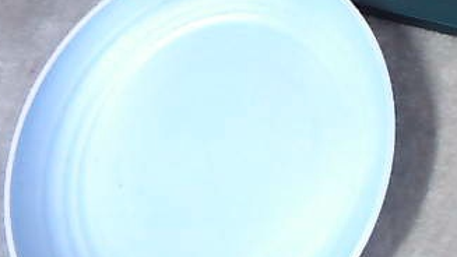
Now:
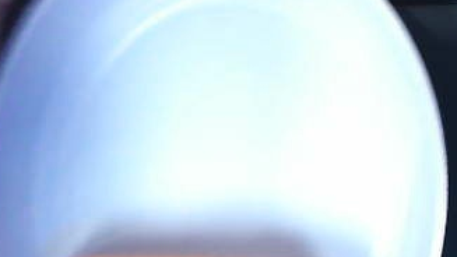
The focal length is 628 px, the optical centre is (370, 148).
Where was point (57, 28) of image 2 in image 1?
out of view
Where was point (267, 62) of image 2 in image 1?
out of view
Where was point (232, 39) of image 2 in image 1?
out of view
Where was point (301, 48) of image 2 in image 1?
out of view
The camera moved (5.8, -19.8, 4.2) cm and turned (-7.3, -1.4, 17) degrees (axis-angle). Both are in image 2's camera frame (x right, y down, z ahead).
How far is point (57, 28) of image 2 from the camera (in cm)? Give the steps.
In image 1: out of view, so can't triangulate
Estimated depth ≈ 25.1 cm
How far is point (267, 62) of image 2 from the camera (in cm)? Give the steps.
In image 1: out of view, so can't triangulate
Estimated depth ≈ 23.3 cm
